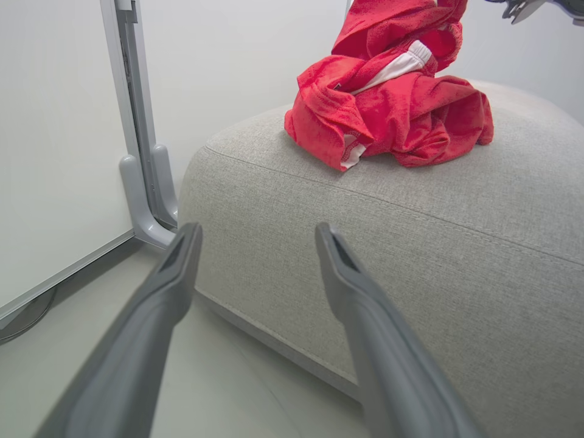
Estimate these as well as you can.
Estimate the camera's range to the grey post at (140,152). Give it in centimeters. Tell me briefly.
=> 60.0cm from the camera.
Work out how far the clothing at (396,115) is from the camera's viewpoint. Give it in centimeters. Tell me briefly.
=> It's about 27.0cm away.
If I'm looking through this camera, how far away is the spot at pixel (464,371), in centimeters? Tell me briefly.
=> 27.1cm, roughly.
Check whether the distance from the camera to the seat at (488,243) is below 10cm. (yes/no)
=> No
What's the camera-distance offset of the spot at pixel (530,76) beyond the spot at pixel (126,166), in centimeters? Tell me briefly.
=> The spot at pixel (530,76) is 41.6cm farther back.
